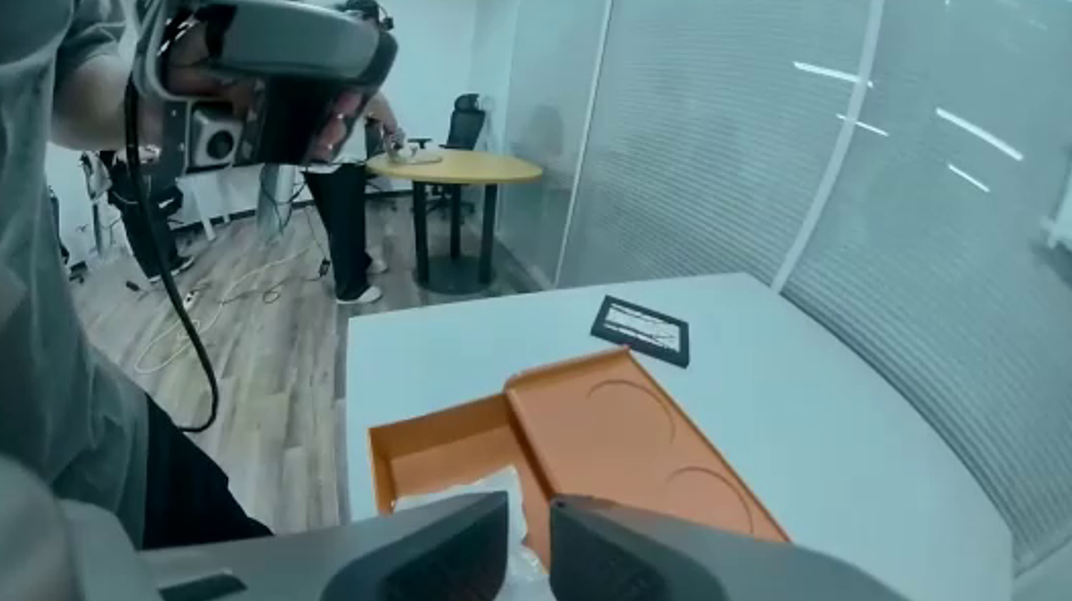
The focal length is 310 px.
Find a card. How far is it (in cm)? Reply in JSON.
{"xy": [642, 326], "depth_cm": 47.6}
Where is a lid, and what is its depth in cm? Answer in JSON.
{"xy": [636, 434], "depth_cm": 24.5}
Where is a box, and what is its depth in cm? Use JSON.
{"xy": [426, 434], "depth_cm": 26.7}
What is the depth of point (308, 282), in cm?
184.3
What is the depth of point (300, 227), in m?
2.545
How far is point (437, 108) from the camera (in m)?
2.658
